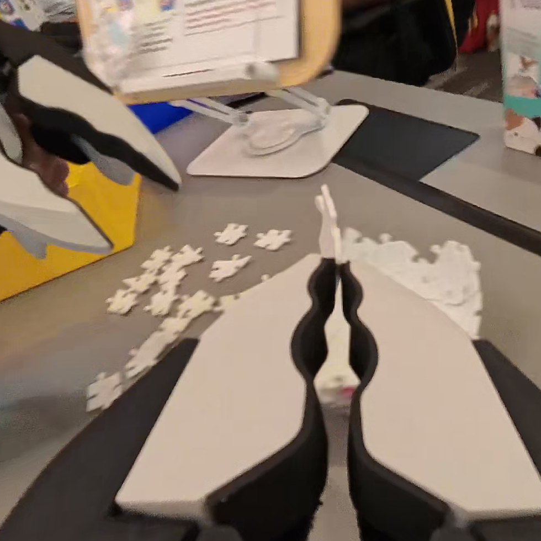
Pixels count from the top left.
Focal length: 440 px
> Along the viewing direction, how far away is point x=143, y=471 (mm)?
69 millimetres
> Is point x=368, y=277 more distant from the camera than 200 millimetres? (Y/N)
N
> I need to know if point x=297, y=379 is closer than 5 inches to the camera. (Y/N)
Y
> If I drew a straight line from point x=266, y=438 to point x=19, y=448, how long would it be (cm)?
37.6 centimetres
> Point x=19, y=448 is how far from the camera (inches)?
14.8 inches
